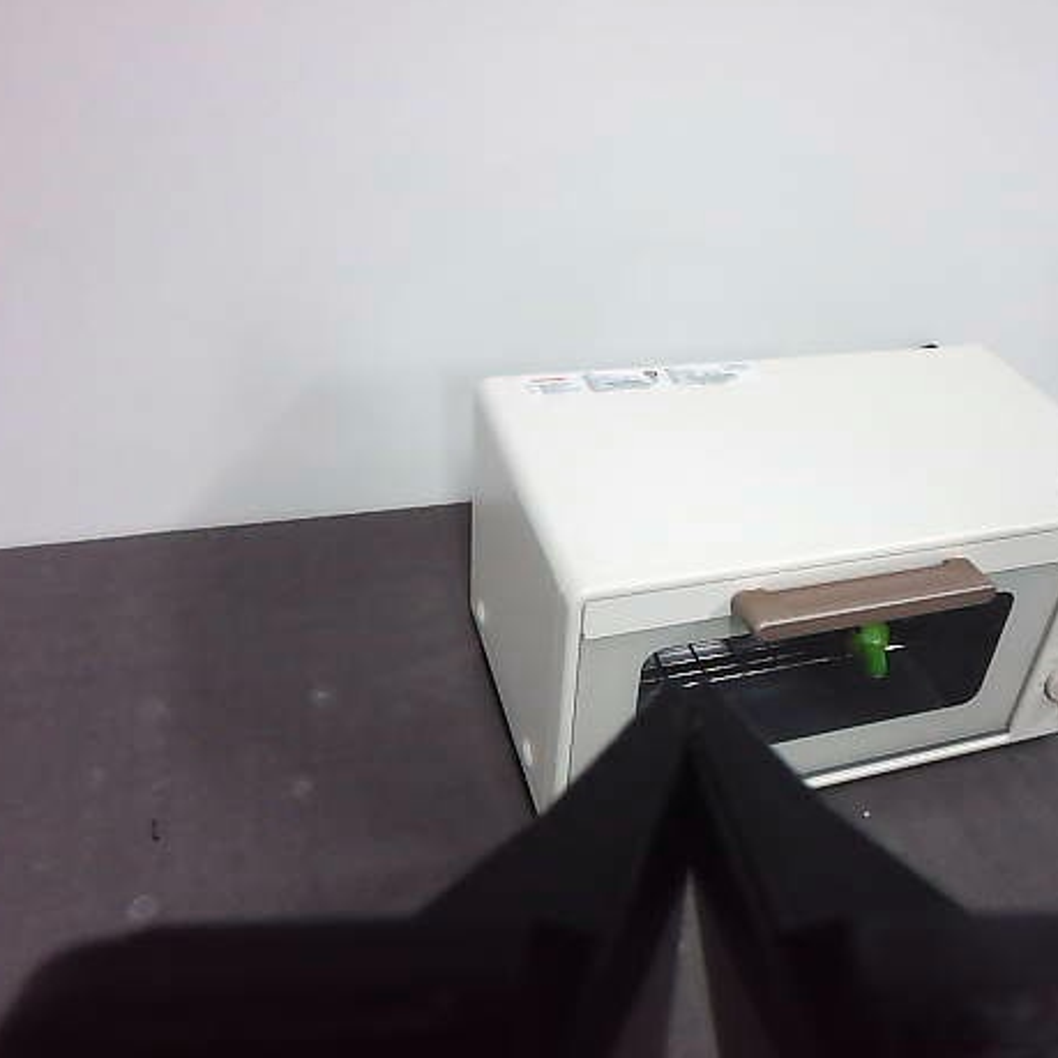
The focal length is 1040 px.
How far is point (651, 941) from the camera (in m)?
0.098
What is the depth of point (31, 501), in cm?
75.0
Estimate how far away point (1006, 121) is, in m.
0.846
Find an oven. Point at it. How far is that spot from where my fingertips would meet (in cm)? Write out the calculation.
Where the fingertips would meet: at (694, 757), depth ≈ 12.3 cm
Oven: at (819, 554), depth ≈ 50.9 cm
Forward = object depth - fingertip depth = 50.9 - 12.3 = 38.6 cm
Right of the fingertips ≈ 6.4 cm
Down from the fingertips ≈ -0.6 cm
Distance = sqrt(forward^2 + right^2 + down^2) = sqrt(38.6^2 + 6.4^2 + (-0.6)^2) = 39.1 cm
